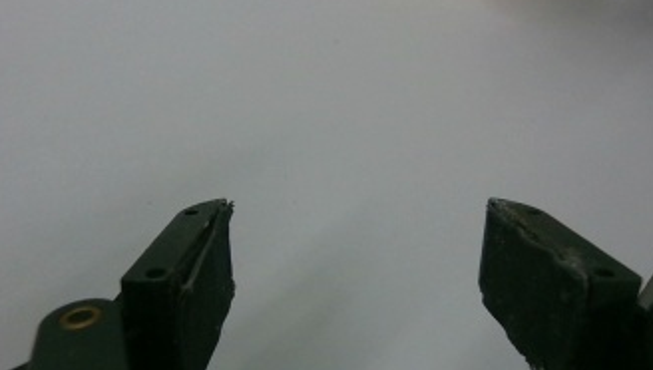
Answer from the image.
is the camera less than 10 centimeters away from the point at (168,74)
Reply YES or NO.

NO.

